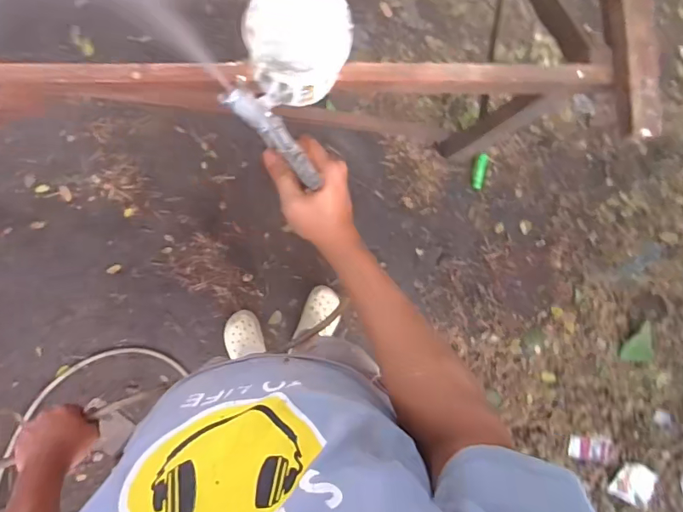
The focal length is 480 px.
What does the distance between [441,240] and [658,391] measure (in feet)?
2.694

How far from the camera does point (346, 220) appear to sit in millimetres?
497

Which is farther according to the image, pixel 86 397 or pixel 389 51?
pixel 389 51

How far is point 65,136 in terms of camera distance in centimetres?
133.1

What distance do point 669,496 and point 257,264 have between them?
1.451 meters

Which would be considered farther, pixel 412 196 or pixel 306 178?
pixel 412 196

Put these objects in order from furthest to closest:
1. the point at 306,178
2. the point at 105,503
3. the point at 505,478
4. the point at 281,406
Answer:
the point at 306,178 → the point at 281,406 → the point at 505,478 → the point at 105,503

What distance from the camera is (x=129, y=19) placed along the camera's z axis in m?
1.451

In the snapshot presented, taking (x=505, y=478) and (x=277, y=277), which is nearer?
(x=505, y=478)

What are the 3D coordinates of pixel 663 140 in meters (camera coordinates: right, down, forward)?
(1.000, -0.357, 1.479)

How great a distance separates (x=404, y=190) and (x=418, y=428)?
1065mm

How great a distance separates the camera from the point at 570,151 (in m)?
1.465

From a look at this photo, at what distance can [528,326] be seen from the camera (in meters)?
1.446

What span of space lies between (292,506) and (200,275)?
119.4 centimetres

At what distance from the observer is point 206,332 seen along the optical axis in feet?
4.519

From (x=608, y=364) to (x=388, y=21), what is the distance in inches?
49.12

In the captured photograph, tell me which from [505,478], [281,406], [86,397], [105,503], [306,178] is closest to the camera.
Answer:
[105,503]

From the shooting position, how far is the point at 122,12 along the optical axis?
1.433 meters

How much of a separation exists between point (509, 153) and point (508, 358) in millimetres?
630

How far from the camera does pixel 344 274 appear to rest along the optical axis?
489 millimetres

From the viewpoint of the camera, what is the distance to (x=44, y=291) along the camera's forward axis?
133.2 cm

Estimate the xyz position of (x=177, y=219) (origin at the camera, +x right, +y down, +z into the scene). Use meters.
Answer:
(-0.469, -0.105, 1.376)

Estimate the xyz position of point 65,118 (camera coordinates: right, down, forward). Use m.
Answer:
(-0.749, -0.373, 1.319)
